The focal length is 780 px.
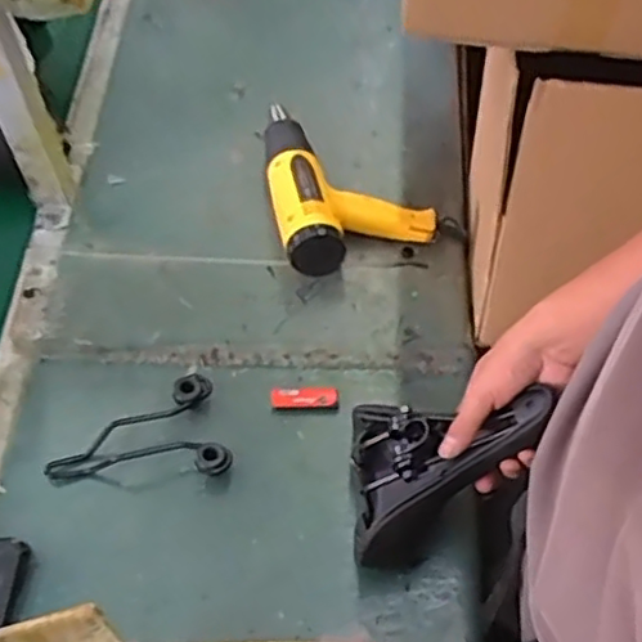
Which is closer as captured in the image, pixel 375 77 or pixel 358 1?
pixel 375 77

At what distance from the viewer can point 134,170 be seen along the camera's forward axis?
112.4 cm

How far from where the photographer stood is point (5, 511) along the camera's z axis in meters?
0.829

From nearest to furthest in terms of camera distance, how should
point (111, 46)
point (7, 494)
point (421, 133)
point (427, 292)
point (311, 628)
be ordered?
point (311, 628) → point (7, 494) → point (427, 292) → point (421, 133) → point (111, 46)

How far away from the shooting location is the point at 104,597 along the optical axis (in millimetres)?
764

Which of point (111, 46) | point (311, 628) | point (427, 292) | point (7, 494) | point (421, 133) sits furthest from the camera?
point (111, 46)

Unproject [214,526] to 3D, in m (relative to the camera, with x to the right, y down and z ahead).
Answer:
(-0.109, 0.217, 0.810)

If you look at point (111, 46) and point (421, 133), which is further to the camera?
point (111, 46)

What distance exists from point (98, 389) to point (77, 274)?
0.176m

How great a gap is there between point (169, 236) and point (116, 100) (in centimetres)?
27.8

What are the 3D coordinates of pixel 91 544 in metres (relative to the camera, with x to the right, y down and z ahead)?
(-0.229, 0.231, 0.805)

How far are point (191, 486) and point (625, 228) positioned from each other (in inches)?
20.46

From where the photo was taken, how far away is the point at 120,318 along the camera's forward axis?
97.9 centimetres

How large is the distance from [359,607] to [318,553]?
0.241 ft

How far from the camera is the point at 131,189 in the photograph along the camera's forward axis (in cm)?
110.4

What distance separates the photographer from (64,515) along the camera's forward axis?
2.707ft

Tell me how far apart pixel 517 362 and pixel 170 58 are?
0.847m

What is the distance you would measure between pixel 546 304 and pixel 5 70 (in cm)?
63.9

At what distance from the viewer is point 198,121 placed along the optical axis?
3.922 ft

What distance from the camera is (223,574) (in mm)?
773

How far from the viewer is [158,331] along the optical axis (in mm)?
966

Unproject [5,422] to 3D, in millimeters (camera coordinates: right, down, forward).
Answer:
(-331, 116, 886)

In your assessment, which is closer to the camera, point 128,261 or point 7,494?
point 7,494
